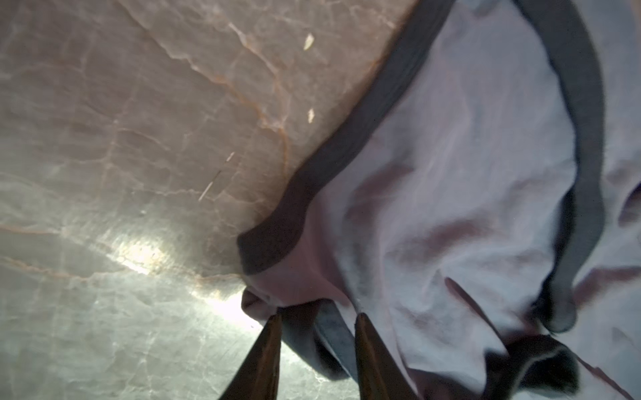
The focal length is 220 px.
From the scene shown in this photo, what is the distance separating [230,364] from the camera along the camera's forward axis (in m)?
0.119

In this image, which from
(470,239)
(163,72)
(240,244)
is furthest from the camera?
(470,239)

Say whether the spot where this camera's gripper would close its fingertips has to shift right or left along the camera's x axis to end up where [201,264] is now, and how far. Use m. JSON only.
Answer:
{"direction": "left", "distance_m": 0.055}

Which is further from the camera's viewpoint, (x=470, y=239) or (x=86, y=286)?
(x=470, y=239)

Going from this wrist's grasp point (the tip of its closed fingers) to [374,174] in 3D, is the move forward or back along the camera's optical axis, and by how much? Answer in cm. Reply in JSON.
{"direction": "forward", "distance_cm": 2.2}

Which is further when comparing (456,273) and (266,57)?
(456,273)

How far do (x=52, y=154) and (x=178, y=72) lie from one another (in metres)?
0.054

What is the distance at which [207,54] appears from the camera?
0.091m

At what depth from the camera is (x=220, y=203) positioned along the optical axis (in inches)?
4.04

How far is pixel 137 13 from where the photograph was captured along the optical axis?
83 millimetres

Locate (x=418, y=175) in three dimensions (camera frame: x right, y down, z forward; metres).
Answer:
(0.052, -0.011, 0.118)

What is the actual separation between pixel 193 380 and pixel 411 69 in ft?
0.606

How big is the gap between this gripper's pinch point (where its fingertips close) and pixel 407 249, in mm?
63

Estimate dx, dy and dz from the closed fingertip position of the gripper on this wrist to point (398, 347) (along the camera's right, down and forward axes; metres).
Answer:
(0.049, 0.036, 0.043)

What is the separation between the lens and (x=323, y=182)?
0.373 feet

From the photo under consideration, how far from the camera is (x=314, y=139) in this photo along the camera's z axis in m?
0.109

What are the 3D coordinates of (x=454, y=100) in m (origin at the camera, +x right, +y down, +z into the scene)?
(0.071, -0.048, 0.118)

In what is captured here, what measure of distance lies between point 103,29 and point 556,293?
0.940 ft

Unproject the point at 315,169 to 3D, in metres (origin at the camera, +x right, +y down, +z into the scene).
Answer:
(-0.001, -0.013, 0.112)

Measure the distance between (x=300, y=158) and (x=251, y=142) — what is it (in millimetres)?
24

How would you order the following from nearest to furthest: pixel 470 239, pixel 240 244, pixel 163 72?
pixel 163 72
pixel 240 244
pixel 470 239

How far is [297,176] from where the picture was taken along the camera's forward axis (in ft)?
0.361

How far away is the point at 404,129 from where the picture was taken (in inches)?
4.53

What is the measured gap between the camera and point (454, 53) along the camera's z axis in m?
0.115

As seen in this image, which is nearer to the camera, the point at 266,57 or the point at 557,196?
the point at 266,57

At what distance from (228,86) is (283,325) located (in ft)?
0.339

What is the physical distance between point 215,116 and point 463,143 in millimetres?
127
